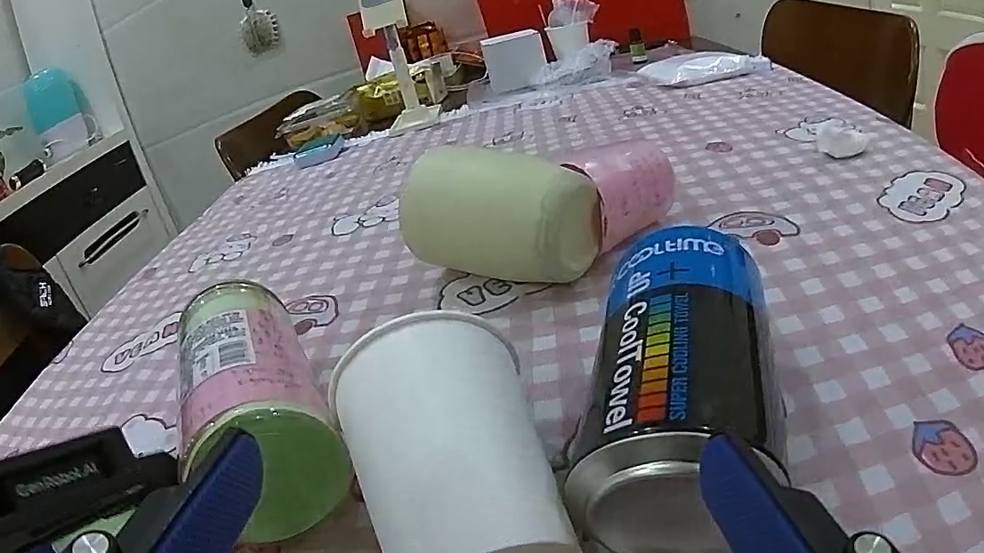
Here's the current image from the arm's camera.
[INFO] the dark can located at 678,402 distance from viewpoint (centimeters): 12.9
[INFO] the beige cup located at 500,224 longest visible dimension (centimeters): 11.6
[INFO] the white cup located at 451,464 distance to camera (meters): 0.143
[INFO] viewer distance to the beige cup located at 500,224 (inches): 11.4
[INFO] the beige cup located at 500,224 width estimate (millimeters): 71
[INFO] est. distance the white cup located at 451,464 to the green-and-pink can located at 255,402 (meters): 0.077
